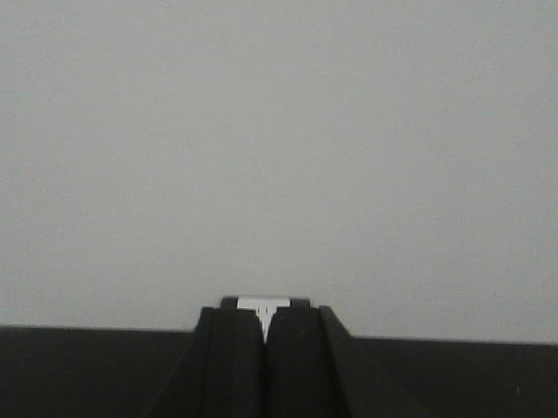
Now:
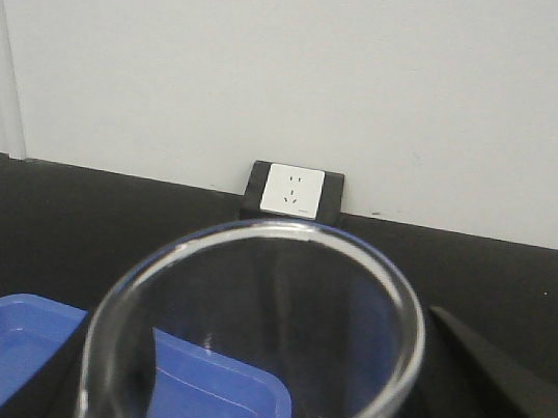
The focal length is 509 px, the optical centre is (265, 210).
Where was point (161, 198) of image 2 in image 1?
[134, 348]
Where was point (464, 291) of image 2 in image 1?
[440, 402]
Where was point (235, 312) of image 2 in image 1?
out of view
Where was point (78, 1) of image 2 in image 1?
[42, 176]
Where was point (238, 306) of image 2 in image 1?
out of view
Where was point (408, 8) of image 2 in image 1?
[336, 146]
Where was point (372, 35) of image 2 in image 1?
[310, 172]
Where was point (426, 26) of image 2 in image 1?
[355, 158]
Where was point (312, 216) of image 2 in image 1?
hidden
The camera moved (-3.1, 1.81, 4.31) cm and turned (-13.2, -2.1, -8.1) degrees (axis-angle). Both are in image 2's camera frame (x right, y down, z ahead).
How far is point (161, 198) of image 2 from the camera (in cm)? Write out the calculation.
Same point in image 1: (134, 348)
Lens distortion: small
Corrected for the turn = (134, 348) rotated by (13.2, 2.1, 8.1) degrees = (148, 210)
Shift in x = 148 - 161 = -13 px
Pixels from centre = 148 - 265 = -117 px
Depth = (focal length * move right - pixels from centre * move ahead) / shift = (509 * (-3.1) - (-117) * 4.31) / (-13) = (-1577.9 - (-504.27)) / (-13) = -1073.63 / (-13) = 82.6 cm
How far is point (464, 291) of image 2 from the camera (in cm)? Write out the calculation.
Same point in image 1: (440, 402)
Lens distortion: small
Corrected for the turn = (440, 402) rotated by (13.2, 2.1, 8.1) degrees = (430, 301)
Shift in x = 430 - 464 = -34 px
Pixels from centre = 430 - 265 = 165 px
Depth = (focal length * move right - pixels from centre * move ahead) / shift = (509 * (-3.1) - 165 * 4.31) / (-34) = (-1577.9 - 711.15) / (-34) = -2289.05 / (-34) = 67.3 cm
